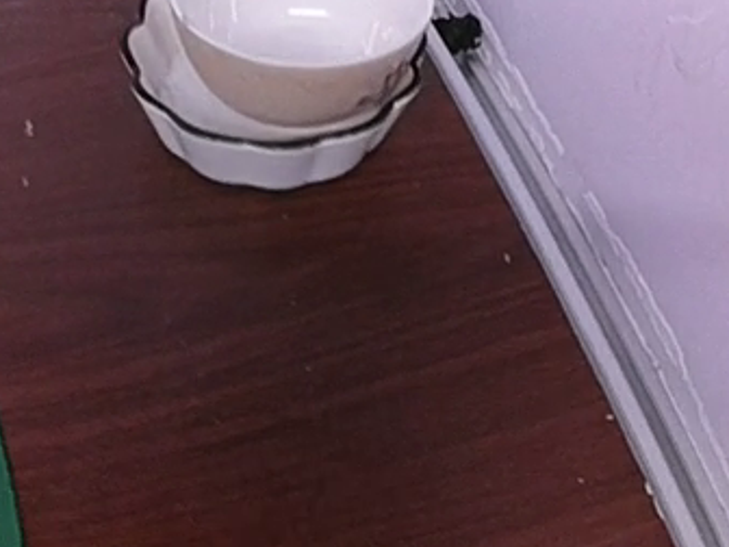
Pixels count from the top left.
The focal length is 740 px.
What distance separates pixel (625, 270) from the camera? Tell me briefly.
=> From the lens, pixel (625, 270) is about 0.359 m away.
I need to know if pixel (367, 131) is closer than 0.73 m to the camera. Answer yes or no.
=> Yes
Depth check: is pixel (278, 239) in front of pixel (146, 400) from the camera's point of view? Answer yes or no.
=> No
